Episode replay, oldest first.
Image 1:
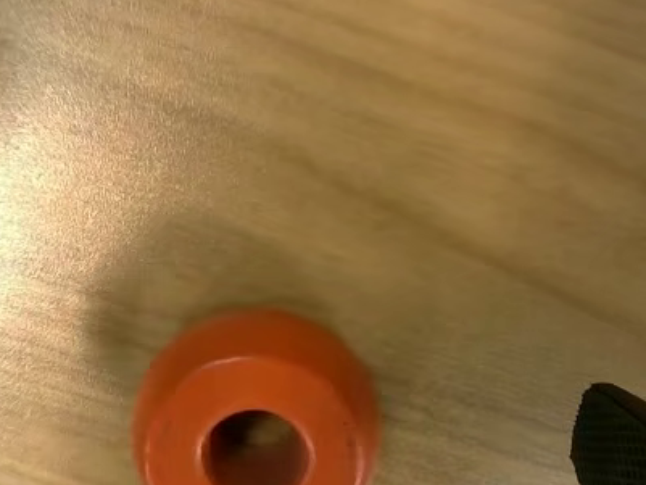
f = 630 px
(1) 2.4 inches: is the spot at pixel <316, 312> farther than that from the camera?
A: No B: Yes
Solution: B
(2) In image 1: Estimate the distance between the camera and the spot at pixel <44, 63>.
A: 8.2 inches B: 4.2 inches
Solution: B
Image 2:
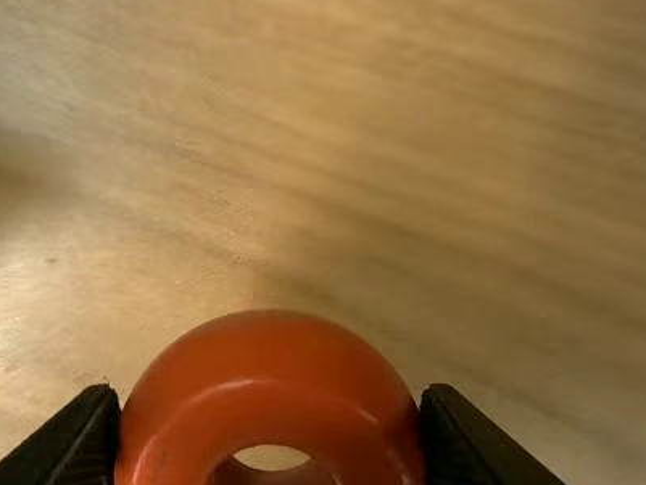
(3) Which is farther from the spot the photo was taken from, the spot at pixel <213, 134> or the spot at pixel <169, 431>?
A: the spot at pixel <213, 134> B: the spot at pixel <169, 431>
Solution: A
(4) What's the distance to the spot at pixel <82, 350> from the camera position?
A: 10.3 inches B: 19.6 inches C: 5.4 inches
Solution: C
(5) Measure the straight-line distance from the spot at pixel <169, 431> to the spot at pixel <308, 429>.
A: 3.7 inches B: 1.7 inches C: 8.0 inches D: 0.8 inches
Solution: D
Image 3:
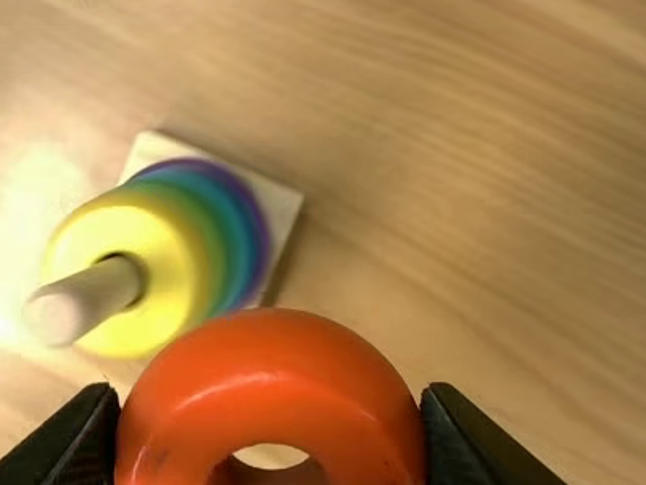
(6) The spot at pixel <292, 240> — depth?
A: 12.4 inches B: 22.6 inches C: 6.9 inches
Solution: A
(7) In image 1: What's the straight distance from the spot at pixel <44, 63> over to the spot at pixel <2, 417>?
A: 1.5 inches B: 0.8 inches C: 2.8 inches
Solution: C
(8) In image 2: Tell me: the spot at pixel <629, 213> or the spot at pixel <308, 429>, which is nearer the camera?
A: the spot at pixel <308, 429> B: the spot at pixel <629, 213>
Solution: A
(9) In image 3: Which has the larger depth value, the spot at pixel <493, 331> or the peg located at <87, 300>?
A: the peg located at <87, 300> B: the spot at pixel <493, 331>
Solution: B
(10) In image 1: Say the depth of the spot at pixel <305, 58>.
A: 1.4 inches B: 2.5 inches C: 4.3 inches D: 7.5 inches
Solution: C
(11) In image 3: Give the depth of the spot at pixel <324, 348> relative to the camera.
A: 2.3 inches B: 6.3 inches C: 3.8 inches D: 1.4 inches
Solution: C
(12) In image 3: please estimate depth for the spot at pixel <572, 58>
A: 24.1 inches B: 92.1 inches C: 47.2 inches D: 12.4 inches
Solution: D
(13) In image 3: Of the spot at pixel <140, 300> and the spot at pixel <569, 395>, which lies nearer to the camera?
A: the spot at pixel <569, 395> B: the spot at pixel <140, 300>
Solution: B
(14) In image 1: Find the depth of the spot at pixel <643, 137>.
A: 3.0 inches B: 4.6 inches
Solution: B
